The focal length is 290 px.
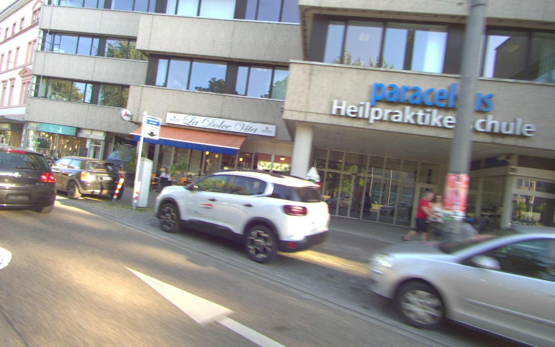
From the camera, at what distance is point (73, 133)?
78.8 ft

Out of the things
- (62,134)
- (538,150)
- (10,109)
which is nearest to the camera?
(538,150)

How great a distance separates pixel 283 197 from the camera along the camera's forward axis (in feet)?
17.8

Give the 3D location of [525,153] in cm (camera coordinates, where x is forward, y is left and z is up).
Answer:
(977, -846, 93)

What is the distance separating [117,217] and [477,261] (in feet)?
26.7

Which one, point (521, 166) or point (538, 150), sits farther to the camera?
point (521, 166)

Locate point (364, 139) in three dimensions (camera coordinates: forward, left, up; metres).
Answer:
(11.32, -3.39, 1.60)

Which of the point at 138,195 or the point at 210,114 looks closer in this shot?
the point at 138,195

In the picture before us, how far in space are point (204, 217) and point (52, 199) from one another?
342cm

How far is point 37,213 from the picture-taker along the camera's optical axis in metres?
6.91

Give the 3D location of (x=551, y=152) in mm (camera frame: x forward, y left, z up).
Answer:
(9289, -8877, 906)

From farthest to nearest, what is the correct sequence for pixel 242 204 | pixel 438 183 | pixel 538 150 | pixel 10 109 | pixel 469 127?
pixel 10 109, pixel 438 183, pixel 538 150, pixel 469 127, pixel 242 204

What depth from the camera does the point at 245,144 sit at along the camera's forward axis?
1633 centimetres

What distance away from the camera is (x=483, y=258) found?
3.31 metres

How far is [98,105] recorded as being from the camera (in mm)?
24703

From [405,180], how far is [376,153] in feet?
18.3

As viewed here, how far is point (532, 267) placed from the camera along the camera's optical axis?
408cm

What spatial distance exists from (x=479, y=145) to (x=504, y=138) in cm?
69

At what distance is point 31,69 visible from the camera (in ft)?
81.1

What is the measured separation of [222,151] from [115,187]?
5470 mm

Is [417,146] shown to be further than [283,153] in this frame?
No

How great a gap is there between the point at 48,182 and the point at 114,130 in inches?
772

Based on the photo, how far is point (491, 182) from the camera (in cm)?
1408
